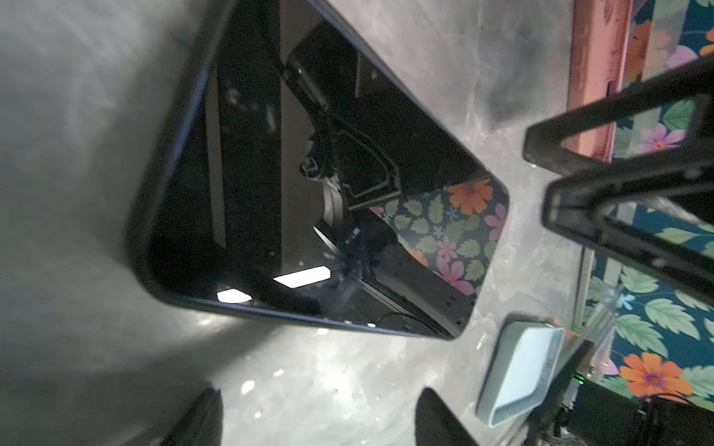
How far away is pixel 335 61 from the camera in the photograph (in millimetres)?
87

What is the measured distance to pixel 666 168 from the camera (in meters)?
0.097

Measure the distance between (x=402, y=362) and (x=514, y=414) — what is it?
20.4 cm

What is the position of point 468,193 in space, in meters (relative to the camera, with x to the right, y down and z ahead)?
(0.048, -0.012, 0.151)

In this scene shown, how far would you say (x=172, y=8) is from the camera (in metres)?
0.066

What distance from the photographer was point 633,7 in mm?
298

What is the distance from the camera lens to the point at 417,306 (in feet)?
0.468

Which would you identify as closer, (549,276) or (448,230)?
(448,230)

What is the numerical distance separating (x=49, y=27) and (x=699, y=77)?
0.194m

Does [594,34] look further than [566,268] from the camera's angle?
No

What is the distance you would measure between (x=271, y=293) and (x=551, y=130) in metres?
0.133

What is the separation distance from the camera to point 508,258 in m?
0.235

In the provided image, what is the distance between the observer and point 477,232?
165 millimetres

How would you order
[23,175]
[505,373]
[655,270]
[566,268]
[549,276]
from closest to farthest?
1. [23,175]
2. [655,270]
3. [505,373]
4. [549,276]
5. [566,268]

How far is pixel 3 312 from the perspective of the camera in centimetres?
5.6

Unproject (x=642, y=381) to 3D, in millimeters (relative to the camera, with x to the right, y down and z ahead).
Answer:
(513, 268, 663)

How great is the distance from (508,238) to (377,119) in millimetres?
159

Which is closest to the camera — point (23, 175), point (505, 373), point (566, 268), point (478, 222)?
point (23, 175)

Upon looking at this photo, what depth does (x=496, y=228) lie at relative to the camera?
179 mm

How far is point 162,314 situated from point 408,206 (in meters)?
0.085

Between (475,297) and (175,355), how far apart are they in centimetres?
14.5

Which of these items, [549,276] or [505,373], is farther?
[549,276]

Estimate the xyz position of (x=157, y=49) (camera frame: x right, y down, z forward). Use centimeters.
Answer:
(-4.3, -3.4, 6.6)
